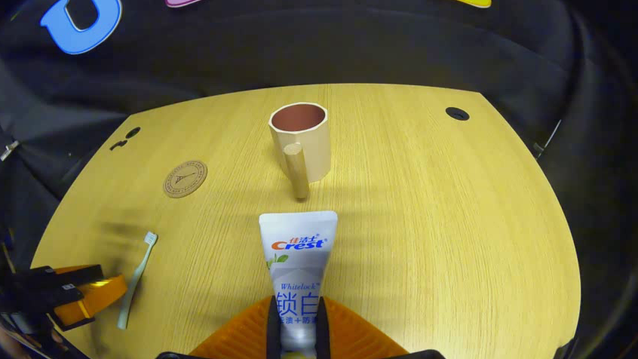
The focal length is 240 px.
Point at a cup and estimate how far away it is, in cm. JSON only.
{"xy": [299, 120], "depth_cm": 34.6}
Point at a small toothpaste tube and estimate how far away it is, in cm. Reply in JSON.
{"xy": [299, 263], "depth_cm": 13.3}
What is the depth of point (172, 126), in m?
0.549
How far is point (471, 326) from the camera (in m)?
0.181
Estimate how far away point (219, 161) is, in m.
0.421
